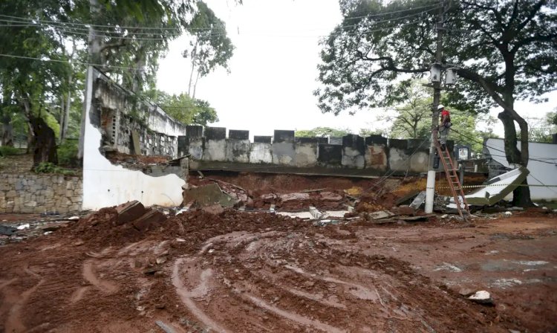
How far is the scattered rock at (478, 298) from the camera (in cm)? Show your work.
Edges: (467, 298), (492, 300)
True span ≈ 28.9 cm
Span in the image = sqrt((492 - 467)^2 + (300 - 298)^2) = 25 px
Focal length ≈ 290 px
Distance from the camera = focal length * true span / span in the image = 290 * 28.9 / 25 = 335.2 cm
